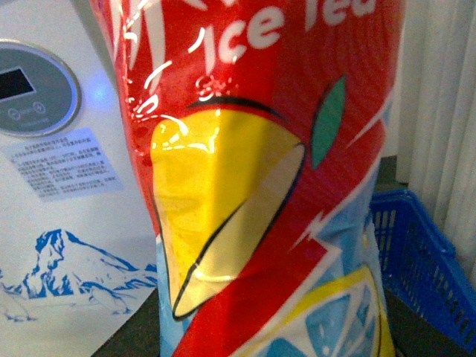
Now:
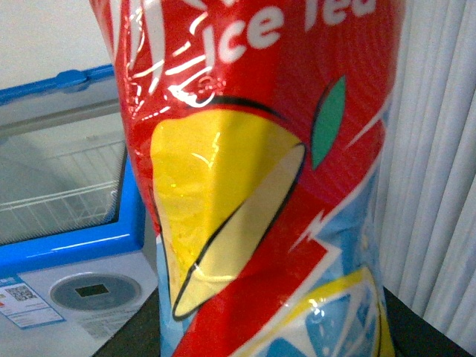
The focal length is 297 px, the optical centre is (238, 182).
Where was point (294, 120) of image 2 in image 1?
moved
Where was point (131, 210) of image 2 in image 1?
hidden
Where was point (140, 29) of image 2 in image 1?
moved
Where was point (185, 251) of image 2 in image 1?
moved
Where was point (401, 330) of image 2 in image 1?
on the gripper
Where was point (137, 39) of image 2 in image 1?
moved
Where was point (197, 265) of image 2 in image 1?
moved
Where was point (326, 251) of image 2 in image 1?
moved
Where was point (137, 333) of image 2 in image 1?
on the gripper
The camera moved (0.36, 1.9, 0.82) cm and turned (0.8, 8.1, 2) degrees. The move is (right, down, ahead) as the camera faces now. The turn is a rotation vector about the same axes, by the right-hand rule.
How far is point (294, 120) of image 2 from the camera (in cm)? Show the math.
Same point in image 1: it moved, so can't triangulate
Estimated depth ≈ 6.0 cm
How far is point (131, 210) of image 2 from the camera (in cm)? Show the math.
Same point in image 1: hidden, so can't triangulate
Estimated depth ≈ 35.2 cm
